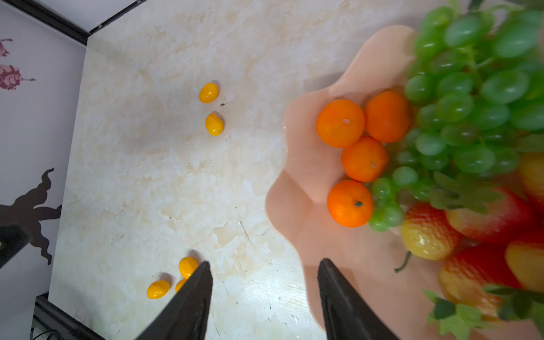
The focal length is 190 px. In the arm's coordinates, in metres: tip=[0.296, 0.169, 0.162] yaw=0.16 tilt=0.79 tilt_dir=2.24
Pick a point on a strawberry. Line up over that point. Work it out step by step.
Strawberry: at (476, 267)
Going straight down, the gripper lands at: (317, 239)
Gap right in the picture ~ 0.115 m
Gap up in the picture ~ -0.008 m
Picture right, in the arm's axes = (cos(yaw), sin(yaw)) = (cos(0.16), sin(0.16)) = (0.987, 0.159)
Picture up, in the arm's axes = (-sin(yaw), cos(yaw)) = (-0.159, 0.987)
Move = gap right * picture right + gap up * picture up = 0.115 * (0.987, 0.159) + (-0.008) * (-0.159, 0.987) = (0.115, 0.010) m
Target = tip + move = (0.296, 0.169) + (0.115, 0.010) = (0.411, 0.179) m
Length of the move = sqrt(0.115**2 + 0.010**2) = 0.115 m
Already lined up (within 0.02 m)? 0.115 >= 0.02, so no
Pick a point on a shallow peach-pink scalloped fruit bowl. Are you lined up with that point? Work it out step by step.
Shallow peach-pink scalloped fruit bowl: at (363, 252)
Going straight down, the gripper lands at: (317, 239)
Gap right in the picture ~ 0.042 m
Gap up in the picture ~ -0.011 m
Picture right, in the arm's axes = (cos(yaw), sin(yaw)) = (cos(0.16), sin(0.16)) = (0.987, 0.159)
Picture up, in the arm's axes = (-sin(yaw), cos(yaw)) = (-0.159, 0.987)
Move = gap right * picture right + gap up * picture up = 0.042 * (0.987, 0.159) + (-0.011) * (-0.159, 0.987) = (0.043, -0.004) m
Target = tip + move = (0.296, 0.169) + (0.043, -0.004) = (0.339, 0.165) m
Length of the move = sqrt(0.043**2 + (-0.004)**2) = 0.043 m
Lined up (within 0.02 m)? 0.043 >= 0.02, so no
